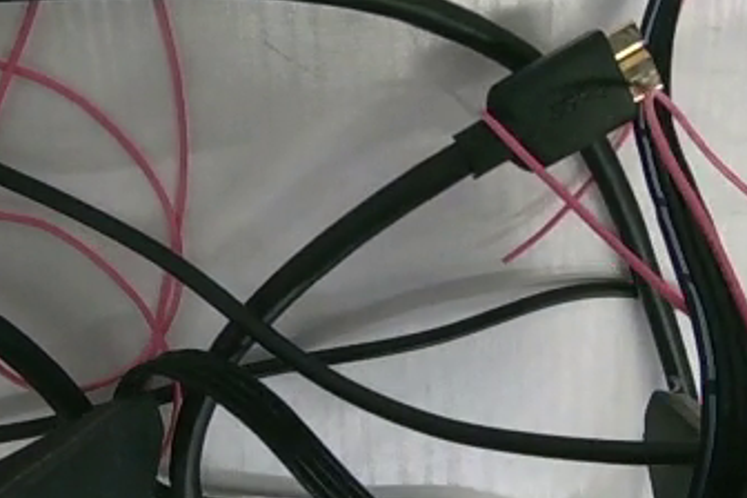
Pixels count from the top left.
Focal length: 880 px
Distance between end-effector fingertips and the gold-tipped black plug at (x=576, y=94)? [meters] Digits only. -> 0.060
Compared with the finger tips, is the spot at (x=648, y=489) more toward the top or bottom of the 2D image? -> bottom
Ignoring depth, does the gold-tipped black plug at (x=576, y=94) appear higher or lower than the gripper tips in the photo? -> higher
